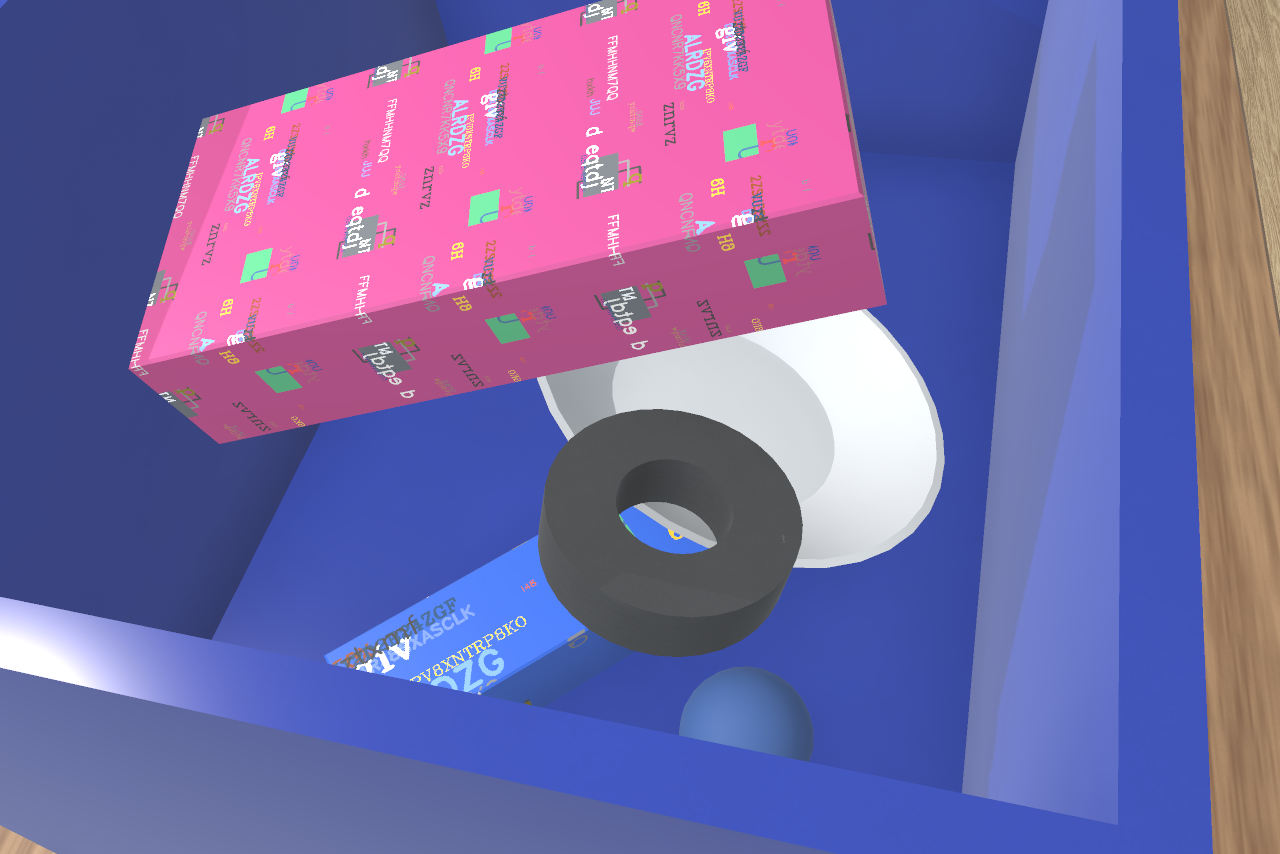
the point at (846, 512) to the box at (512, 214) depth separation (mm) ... 115
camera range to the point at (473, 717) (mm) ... 159
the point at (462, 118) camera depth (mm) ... 271
